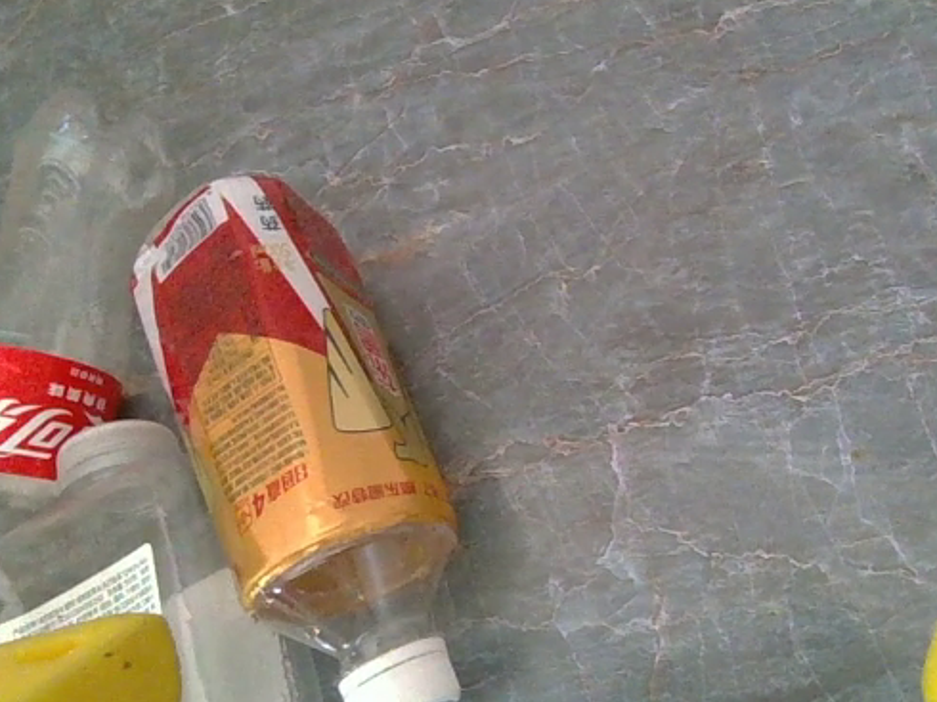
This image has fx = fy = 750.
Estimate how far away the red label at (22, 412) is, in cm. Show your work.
Actual size ≈ 4.6 cm
Opposite edges: (15, 475), (30, 350)
Size in the image = √((30 − 15)² + (475 − 350)²) = 126 px
Distance = focal length × actual size ÷ size in the image = 750 × 4.6 ÷ 126 = 27.4 cm
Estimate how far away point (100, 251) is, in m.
0.355
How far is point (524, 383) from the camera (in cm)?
26.2
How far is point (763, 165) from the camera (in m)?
0.262
